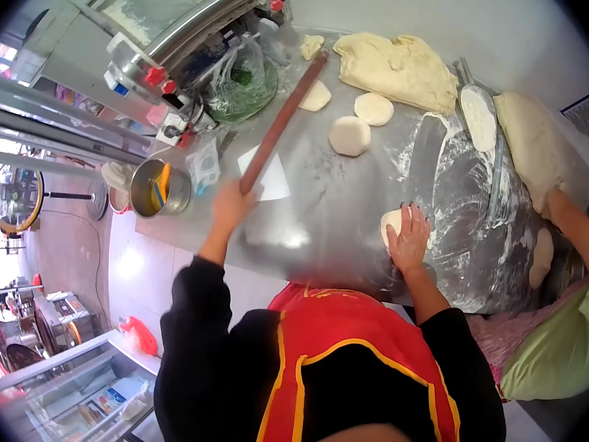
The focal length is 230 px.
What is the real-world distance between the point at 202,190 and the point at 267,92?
30.4 cm

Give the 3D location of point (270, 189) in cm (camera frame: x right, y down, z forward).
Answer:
(-5.9, -7.6, 54.7)

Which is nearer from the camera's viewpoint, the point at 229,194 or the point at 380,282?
the point at 229,194

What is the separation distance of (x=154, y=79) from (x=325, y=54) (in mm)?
385

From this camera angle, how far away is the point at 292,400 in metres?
0.156

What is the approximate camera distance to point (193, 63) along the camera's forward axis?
434 millimetres

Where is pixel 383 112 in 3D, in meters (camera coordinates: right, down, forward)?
(0.225, -0.274, 0.490)

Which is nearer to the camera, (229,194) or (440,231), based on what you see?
(229,194)

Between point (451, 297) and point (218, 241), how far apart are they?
23.98 inches

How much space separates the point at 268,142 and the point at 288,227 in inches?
8.03

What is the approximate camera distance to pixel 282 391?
0.171 metres

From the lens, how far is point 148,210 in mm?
503

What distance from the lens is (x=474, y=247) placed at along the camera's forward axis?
0.485 metres

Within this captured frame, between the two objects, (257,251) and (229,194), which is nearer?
(229,194)

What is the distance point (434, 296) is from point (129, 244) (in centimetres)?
194.8

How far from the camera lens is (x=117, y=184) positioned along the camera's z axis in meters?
0.649

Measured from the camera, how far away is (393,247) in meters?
0.477

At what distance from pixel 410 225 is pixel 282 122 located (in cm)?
37.0

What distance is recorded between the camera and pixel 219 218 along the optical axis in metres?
0.402

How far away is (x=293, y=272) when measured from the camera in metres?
0.553

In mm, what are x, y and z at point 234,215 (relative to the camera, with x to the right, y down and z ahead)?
(-111, -11, 413)
